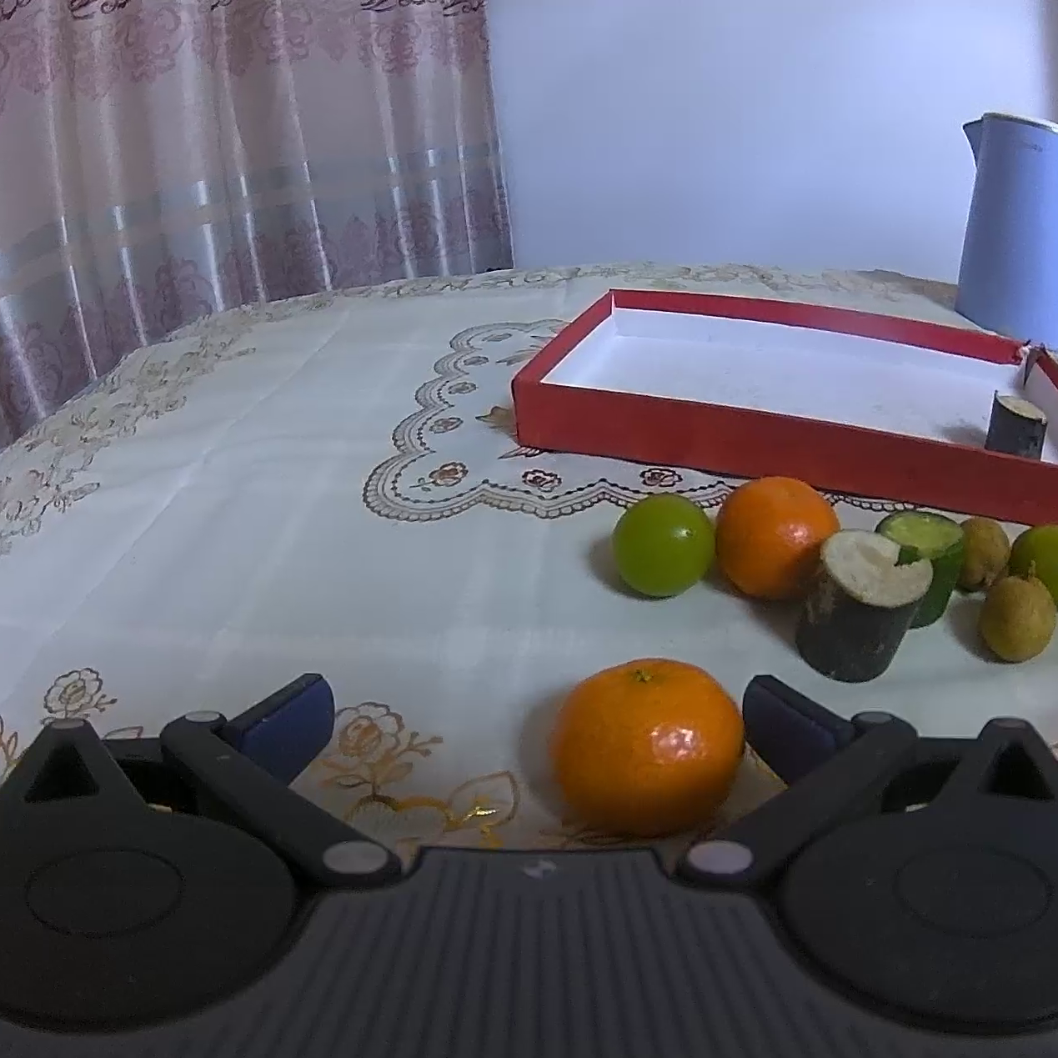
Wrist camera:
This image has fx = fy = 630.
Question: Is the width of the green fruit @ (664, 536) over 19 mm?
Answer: yes

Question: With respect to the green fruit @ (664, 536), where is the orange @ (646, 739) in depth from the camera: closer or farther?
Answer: closer

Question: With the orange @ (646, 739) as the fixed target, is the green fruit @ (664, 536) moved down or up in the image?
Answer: down

